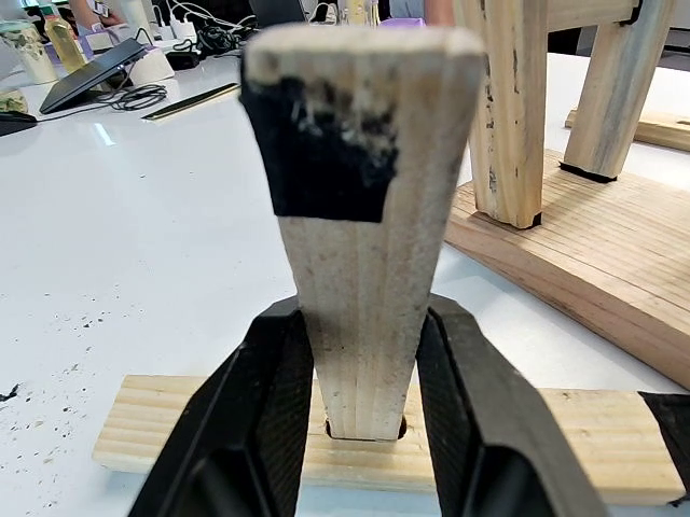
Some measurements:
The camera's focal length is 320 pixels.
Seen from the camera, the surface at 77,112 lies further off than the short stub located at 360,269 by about 18.7 in.
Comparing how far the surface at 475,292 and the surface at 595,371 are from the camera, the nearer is the surface at 595,371.
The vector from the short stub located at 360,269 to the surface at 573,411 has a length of 4.2 in.
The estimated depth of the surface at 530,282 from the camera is 7.2 in.
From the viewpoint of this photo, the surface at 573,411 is 4.6 in away.
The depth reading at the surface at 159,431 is 4.8 in.
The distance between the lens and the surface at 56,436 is 5.5 in.
